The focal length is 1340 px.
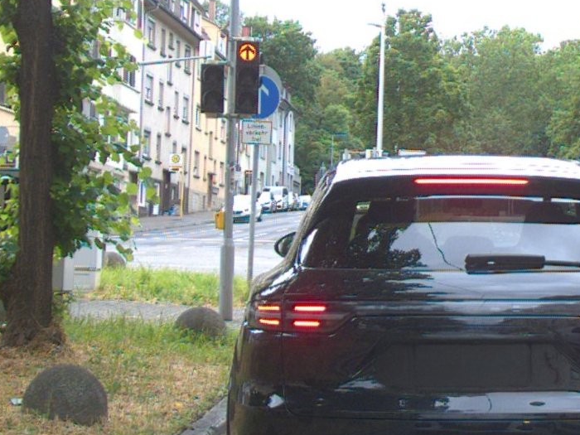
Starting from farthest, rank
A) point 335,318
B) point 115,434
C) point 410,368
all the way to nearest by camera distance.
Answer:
point 115,434 → point 335,318 → point 410,368

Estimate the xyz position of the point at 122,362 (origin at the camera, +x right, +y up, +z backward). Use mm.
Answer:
(-1198, -1003, -10019)

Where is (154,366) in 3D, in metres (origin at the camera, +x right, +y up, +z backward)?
(-1.01, -1.08, -10.44)

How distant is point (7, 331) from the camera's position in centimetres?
1043

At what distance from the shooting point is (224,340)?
12.0 meters

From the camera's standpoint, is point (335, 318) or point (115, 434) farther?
point (115, 434)

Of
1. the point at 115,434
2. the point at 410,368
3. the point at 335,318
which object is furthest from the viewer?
the point at 115,434

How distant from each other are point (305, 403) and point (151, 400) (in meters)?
4.24

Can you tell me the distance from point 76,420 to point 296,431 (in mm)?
3201

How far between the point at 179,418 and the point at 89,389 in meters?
0.73

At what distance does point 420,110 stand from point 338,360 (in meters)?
56.8

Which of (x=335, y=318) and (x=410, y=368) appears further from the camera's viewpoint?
(x=335, y=318)

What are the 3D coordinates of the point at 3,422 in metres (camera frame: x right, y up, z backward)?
(-1.57, -1.08, -7.76)

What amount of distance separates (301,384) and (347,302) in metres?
0.34

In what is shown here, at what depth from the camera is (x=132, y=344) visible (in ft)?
36.7

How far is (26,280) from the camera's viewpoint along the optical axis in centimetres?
1024

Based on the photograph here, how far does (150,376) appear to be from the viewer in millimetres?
9982

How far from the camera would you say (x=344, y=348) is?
5020mm

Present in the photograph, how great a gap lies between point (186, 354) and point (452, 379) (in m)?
6.65

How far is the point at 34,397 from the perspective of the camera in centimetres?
882

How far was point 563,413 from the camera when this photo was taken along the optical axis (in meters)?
4.77

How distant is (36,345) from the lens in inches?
399
